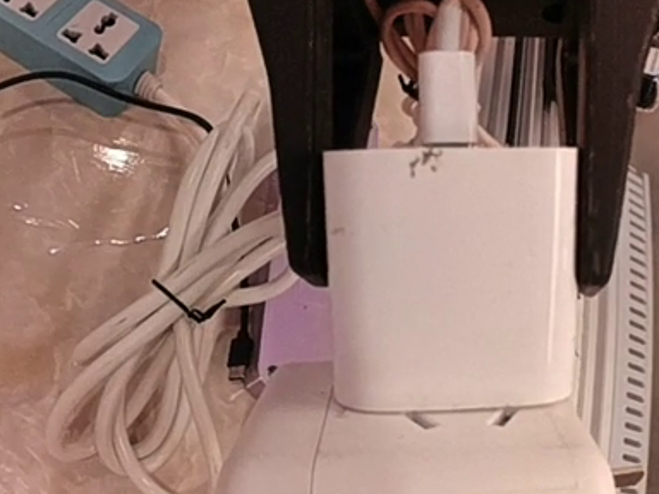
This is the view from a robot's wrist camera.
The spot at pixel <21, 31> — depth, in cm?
roughly 27.6 cm
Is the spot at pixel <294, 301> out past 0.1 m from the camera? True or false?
true
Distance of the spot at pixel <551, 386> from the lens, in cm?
roughly 9.1 cm
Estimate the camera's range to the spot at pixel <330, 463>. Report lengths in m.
roughly 0.080 m
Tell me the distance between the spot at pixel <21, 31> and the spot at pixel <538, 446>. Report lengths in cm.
roughly 30.8 cm
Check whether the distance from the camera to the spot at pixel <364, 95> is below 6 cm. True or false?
false
